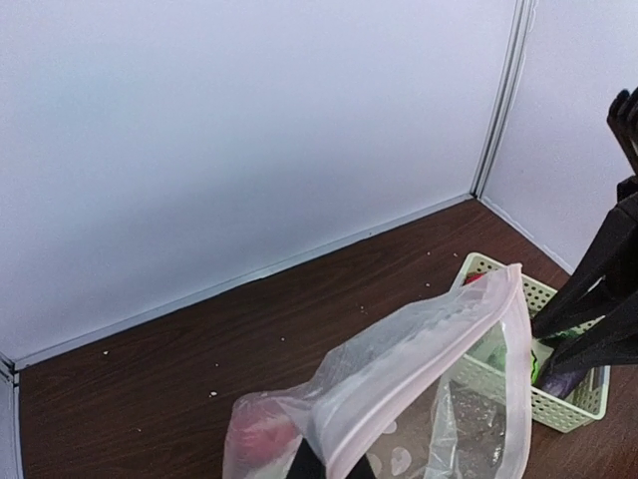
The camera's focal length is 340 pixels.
Operator: Find the distance between the spot at pixel (483, 153) and the spot at pixel (62, 210). (Unit: mm) Roughly is fine. Return JSON.
Robot: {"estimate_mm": 899}
Operator: Say the depth of the spot at pixel (62, 210). (Unit: mm) Roughly is fine. Return JSON.
Robot: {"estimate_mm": 369}
Operator: Measure how far the spot at pixel (142, 220) and the spot at pixel (173, 207) are from each other. (Unit: mm) Roughly is fine. Return JSON.
Robot: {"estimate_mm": 54}
Operator: What is the distance between the spot at pixel (535, 19) and the spot at pixel (75, 130), measured point to point? (Unit: mm) Roughly is fine. Return JSON.
Robot: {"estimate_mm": 878}
Operator: distance camera the spot at pixel (325, 324)
(Unit: mm) Roughly is fine. Return JSON.
Robot: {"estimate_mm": 534}
Operator: what depth is the spot at pixel (142, 220) at
(Unit: mm) Roughly is fine. Return JSON.
Robot: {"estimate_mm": 451}
Operator: From this vantage point, how far off is the spot at pixel (75, 130)? (Unit: mm) Roughly is fine. Return JSON.
Robot: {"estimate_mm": 324}
Operator: How far is the spot at pixel (483, 153) from where the picture was taken? (Unit: mm) Roughly is fine. Return JSON.
Robot: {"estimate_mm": 778}
